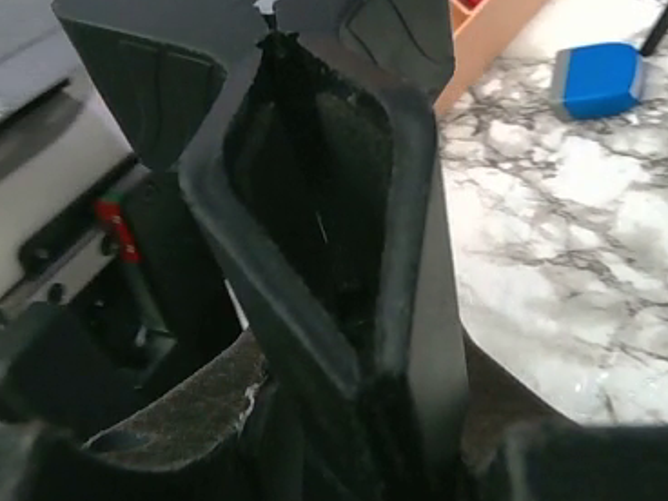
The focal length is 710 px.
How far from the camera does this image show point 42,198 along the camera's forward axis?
0.593ft

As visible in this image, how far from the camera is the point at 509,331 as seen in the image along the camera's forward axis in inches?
15.99

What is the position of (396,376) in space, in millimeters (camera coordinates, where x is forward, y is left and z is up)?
(63, -6, -11)

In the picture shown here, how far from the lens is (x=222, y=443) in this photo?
0.071 m

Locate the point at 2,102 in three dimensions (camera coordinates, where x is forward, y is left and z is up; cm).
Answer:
(14.3, 6.4, 2.9)

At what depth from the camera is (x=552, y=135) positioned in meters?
0.437

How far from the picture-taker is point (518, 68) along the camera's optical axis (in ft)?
1.564

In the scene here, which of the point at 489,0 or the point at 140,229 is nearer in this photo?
the point at 140,229

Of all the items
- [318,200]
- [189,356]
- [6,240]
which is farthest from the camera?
[189,356]

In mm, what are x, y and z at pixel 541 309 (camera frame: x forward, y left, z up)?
(397, -118, -33)

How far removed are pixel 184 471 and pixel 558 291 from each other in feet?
1.230

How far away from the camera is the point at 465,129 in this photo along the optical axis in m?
0.487

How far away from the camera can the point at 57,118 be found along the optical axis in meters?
0.167

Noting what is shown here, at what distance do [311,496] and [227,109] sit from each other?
0.052 metres

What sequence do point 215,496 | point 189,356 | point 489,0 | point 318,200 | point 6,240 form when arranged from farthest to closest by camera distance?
point 489,0
point 189,356
point 6,240
point 318,200
point 215,496

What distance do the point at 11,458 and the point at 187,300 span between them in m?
0.184

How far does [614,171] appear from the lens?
399mm

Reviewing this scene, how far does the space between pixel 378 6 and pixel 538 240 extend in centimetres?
33.3

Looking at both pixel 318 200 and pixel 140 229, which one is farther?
pixel 140 229

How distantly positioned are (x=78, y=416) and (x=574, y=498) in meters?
0.154

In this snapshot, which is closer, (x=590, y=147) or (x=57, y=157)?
(x=57, y=157)

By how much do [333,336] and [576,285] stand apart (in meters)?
0.349

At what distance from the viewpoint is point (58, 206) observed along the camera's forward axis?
0.186 meters
